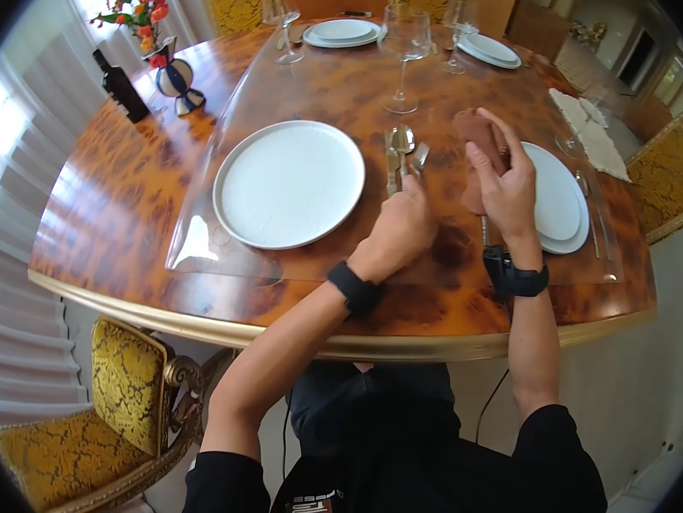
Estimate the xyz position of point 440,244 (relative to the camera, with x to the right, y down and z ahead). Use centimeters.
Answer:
(14.0, -1.7, 35.2)

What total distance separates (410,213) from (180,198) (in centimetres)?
40.9

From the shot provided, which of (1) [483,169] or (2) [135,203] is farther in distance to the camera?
(2) [135,203]

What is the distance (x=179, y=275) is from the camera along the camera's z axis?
0.370m

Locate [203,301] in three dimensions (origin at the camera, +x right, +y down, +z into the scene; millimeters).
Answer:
(-209, 68, 354)

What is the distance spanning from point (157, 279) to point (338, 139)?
1.258 ft

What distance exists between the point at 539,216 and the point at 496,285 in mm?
152

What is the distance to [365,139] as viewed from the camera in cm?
42.8

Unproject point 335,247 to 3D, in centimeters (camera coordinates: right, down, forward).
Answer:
(-0.8, -1.3, 37.3)

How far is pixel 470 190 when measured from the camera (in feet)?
0.890

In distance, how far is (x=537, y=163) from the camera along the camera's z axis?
35.6 cm

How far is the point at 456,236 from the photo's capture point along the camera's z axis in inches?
13.91

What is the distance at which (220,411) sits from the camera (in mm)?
223

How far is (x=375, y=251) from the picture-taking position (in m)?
0.266

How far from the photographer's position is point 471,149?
0.805 feet

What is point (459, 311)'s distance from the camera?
12.84 inches

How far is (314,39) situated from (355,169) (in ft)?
1.768

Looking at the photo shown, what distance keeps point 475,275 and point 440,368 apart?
29.0 cm

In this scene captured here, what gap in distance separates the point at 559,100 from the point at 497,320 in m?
0.735
